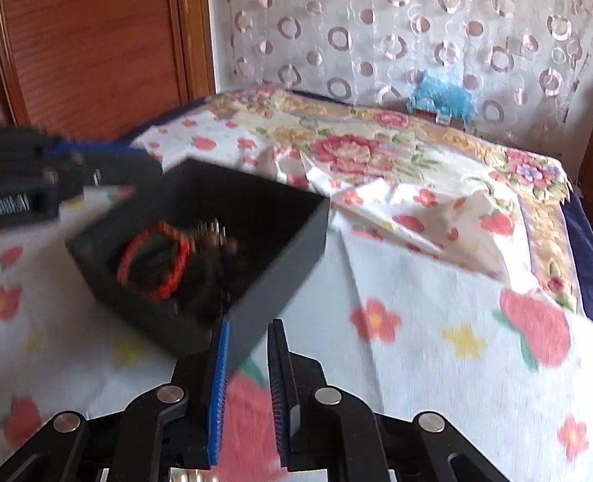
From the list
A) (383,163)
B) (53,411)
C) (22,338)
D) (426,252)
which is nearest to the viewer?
(53,411)

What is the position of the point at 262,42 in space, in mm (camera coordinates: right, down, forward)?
(-175, -1268, 1884)

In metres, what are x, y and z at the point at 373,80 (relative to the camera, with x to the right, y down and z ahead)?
(0.479, -0.934, 1.792)

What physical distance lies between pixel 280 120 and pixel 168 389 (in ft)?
3.913

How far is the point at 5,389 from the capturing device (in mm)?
145

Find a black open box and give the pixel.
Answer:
[278,239]

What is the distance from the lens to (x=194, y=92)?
4.193 ft

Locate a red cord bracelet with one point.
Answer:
(155, 261)

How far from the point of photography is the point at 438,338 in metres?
0.203

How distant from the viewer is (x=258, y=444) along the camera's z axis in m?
0.150

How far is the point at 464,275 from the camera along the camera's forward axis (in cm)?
24.7

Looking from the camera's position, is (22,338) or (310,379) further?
(22,338)

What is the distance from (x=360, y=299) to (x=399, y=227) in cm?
50.6

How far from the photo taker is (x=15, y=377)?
0.154m

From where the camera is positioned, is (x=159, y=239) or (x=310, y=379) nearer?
(x=310, y=379)

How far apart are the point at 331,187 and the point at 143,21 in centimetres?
87.4

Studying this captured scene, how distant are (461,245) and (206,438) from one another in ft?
2.272

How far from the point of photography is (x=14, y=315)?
192 mm

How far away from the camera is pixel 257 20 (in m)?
1.793
